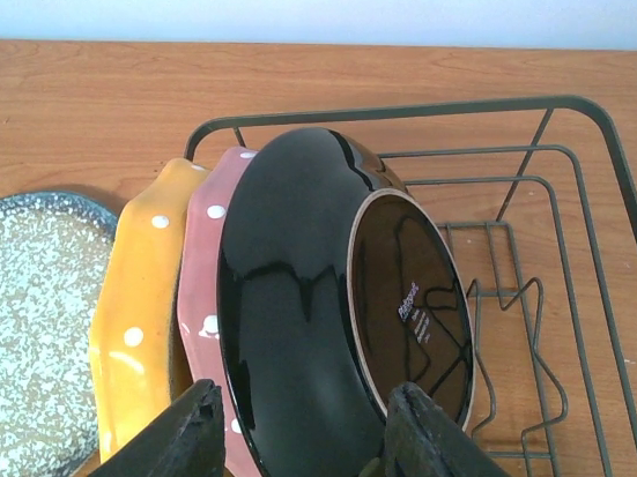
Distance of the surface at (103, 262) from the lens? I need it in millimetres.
379 millimetres
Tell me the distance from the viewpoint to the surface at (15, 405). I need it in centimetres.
33.4 centimetres
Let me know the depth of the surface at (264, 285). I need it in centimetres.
17.4 centimetres
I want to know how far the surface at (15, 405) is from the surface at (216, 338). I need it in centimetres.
27.6 centimetres
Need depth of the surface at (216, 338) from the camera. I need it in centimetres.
16.3 centimetres
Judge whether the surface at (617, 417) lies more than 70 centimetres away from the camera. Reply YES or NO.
NO
